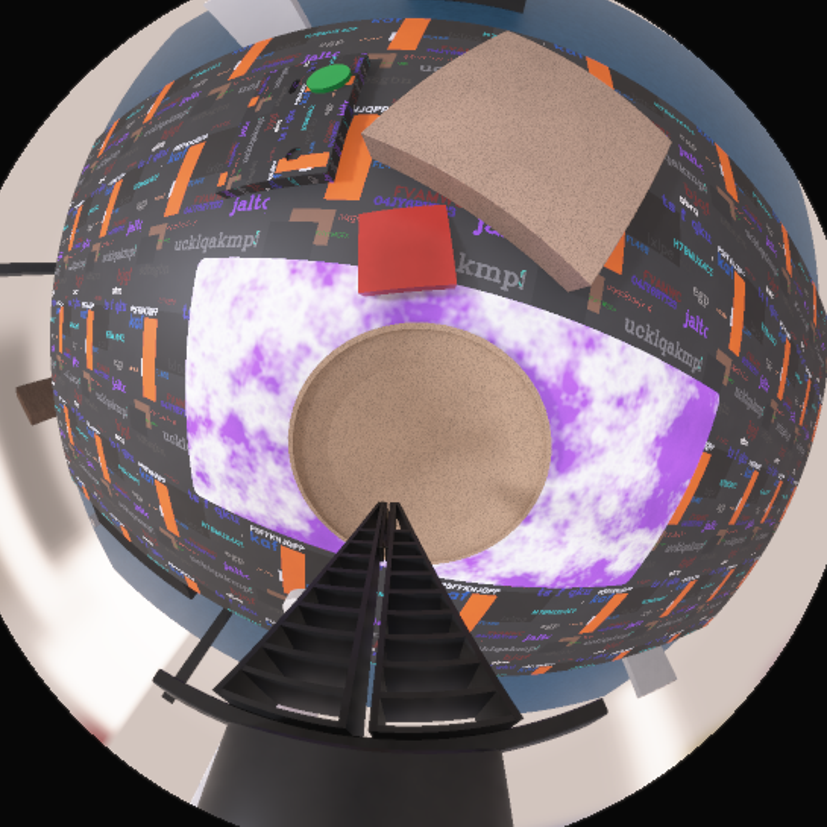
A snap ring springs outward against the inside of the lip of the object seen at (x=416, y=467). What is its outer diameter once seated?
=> 7.6 inches
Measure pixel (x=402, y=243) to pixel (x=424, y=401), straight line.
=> 4.4 inches
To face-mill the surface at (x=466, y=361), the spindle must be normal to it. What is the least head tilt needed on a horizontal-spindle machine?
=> 69 degrees
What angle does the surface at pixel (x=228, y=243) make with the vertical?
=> 90 degrees
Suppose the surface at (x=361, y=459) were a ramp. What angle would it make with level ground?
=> 0 degrees
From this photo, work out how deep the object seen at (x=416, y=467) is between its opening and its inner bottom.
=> 0.5 inches
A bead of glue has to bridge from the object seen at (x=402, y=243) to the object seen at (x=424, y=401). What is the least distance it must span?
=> 0.9 inches
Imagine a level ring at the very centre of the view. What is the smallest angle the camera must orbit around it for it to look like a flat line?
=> 73 degrees
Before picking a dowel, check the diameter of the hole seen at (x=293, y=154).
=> 0.6 inches
